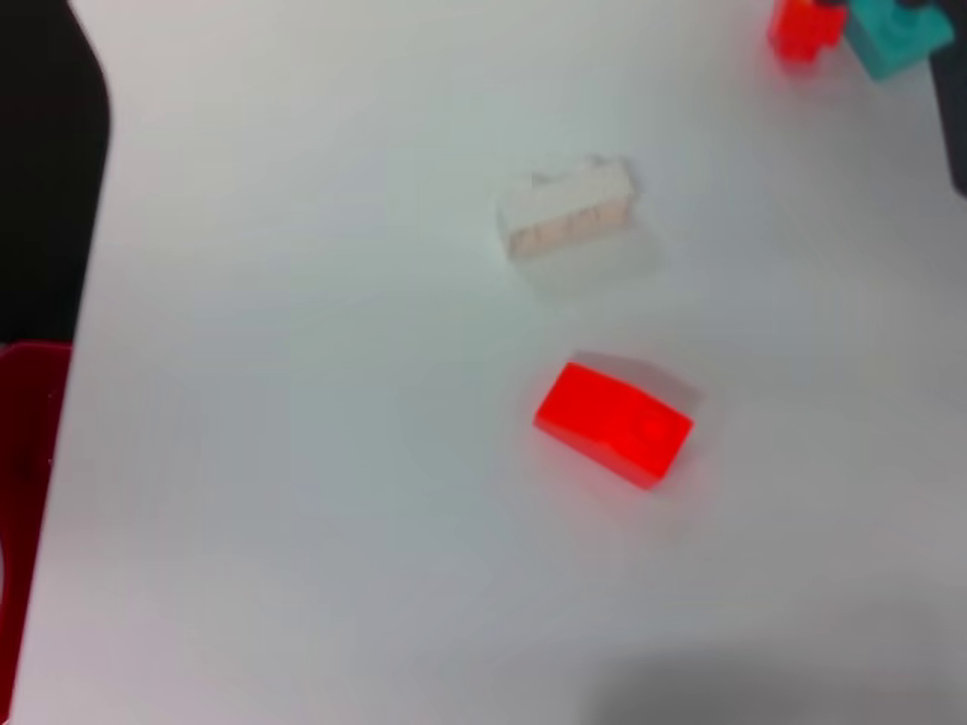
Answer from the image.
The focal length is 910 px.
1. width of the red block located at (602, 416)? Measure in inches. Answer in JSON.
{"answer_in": 0.8}
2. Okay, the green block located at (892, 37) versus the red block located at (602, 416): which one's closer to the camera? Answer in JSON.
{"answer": "red block"}
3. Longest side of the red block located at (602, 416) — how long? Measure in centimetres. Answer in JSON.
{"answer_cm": 3.1}
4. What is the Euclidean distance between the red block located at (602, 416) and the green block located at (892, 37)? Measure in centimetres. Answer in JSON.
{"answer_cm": 12.7}
